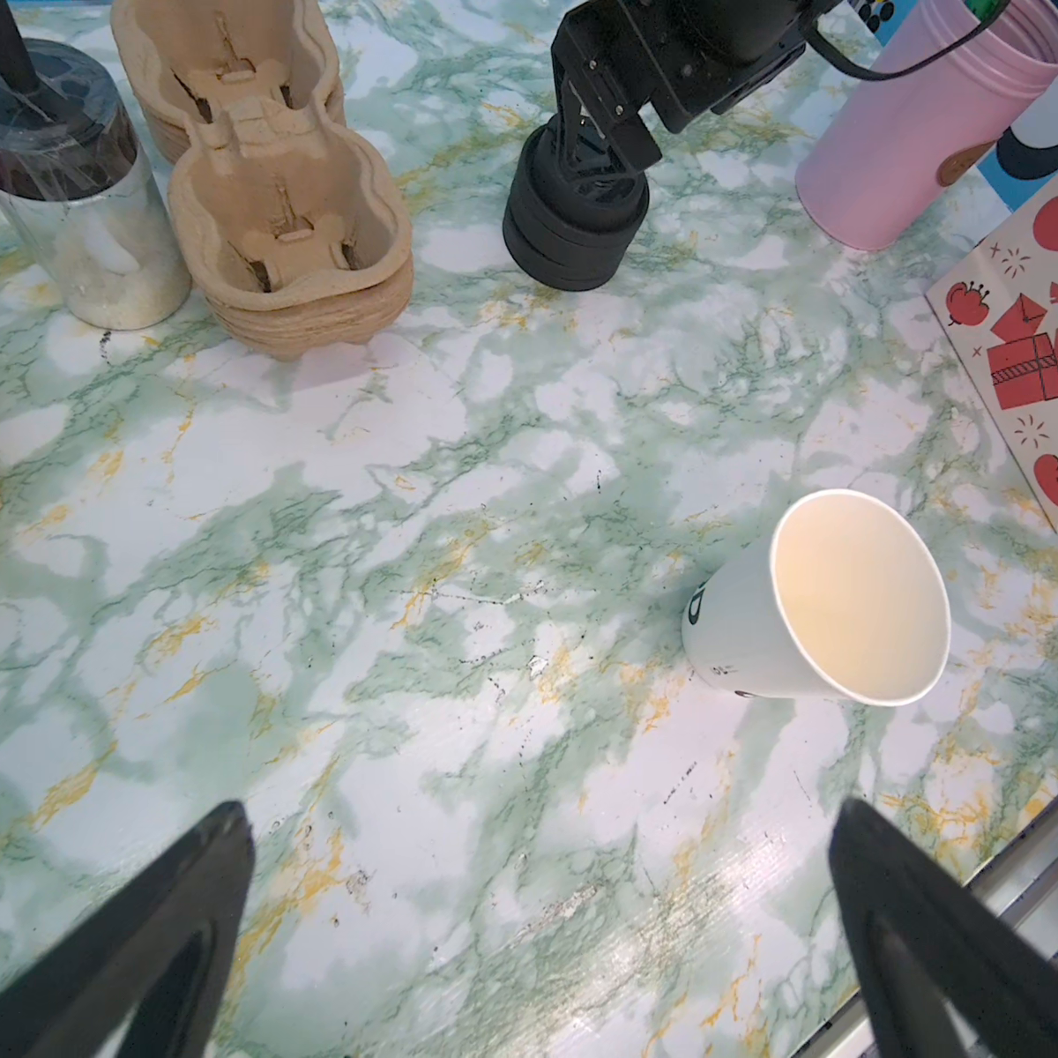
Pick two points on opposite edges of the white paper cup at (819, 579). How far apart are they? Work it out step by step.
True size ≈ 8.6 cm
Endpoints: (810, 696), (826, 490)
Size in the image = √((826 − 810)² + (696 − 490)²) = 207 px
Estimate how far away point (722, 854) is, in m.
0.31
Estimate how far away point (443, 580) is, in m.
0.32
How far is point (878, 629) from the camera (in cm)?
28.9
